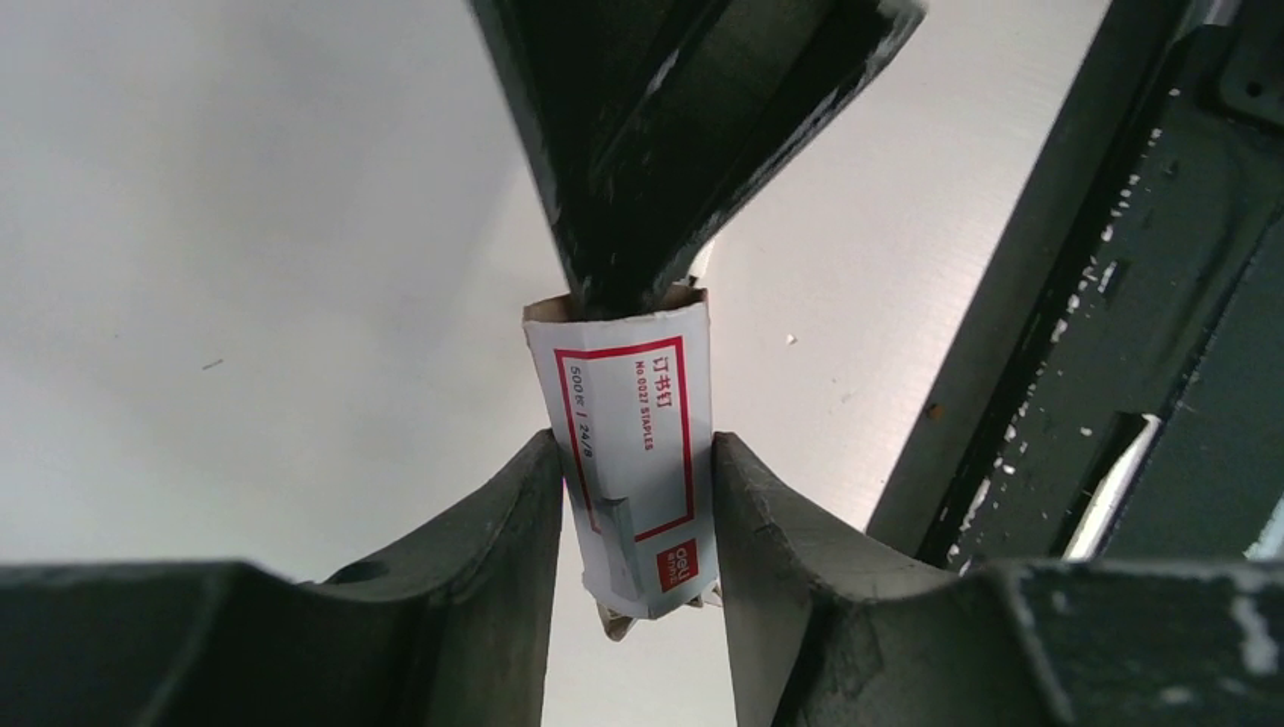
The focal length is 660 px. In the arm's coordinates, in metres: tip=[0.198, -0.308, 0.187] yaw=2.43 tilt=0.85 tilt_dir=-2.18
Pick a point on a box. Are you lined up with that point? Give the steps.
Box: pixel (629, 455)
Going straight down, the gripper lands at: (638, 444)
Offset right in the picture ≈ 0.002 m
Offset up in the picture ≈ 0.001 m
Picture right, in the arm's axes = (cos(yaw), sin(yaw)) = (cos(2.43), sin(2.43)) = (-0.757, 0.653)
Picture up, in the arm's axes = (-sin(yaw), cos(yaw)) = (-0.653, -0.757)
Move = offset right × picture right + offset up × picture up = 0.002 × (-0.757, 0.653) + 0.001 × (-0.653, -0.757) = (-0.002, 0.001) m
Target = tip + move = (0.198, -0.308) + (-0.002, 0.001) = (0.196, -0.307) m
Distance to move = √((-0.002)² + 0.001²) = 0.002 m
Lined up (within 0.02 m)? 0.002 < 0.02, so yes
